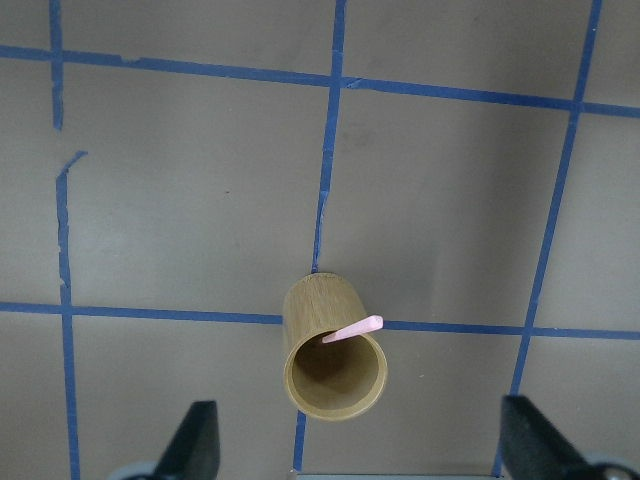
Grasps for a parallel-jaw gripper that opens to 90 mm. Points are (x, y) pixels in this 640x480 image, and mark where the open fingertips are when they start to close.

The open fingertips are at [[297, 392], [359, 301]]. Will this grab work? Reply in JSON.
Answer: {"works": false, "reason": "finger_hits_object"}

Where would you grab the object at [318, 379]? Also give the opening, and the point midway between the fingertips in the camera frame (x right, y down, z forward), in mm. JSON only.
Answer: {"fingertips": [[272, 365], [382, 330]], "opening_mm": 90, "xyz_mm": [4, 85, 365]}

